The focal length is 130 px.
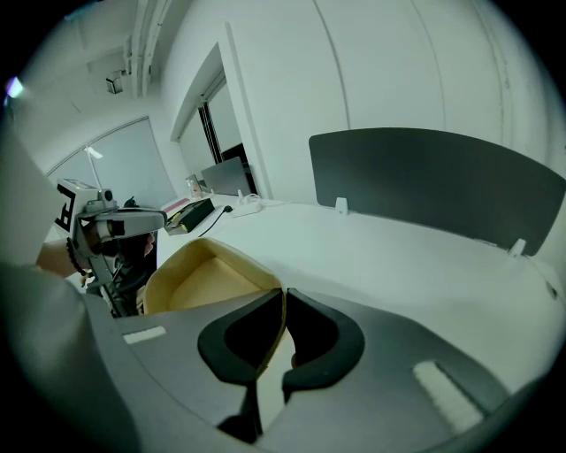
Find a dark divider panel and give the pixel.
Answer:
[433, 177]

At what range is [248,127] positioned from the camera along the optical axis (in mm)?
599

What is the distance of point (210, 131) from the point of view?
1124 mm

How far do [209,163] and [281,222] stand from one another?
1.506 metres

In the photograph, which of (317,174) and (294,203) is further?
(294,203)

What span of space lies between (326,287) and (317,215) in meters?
0.272

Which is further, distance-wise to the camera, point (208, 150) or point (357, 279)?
point (208, 150)

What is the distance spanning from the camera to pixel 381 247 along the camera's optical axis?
277 millimetres

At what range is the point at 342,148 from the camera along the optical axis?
1.043ft

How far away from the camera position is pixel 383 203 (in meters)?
0.325

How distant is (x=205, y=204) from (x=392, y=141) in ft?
2.870

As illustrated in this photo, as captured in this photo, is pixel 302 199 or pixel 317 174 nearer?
pixel 317 174

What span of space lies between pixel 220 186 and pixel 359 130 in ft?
3.308

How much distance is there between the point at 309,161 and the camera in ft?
1.735

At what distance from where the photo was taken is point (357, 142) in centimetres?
28.5

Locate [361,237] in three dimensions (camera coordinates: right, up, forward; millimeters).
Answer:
(204, -37, 321)

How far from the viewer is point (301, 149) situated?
0.524 m

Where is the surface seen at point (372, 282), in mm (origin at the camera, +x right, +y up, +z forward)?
(171, -114, 215)
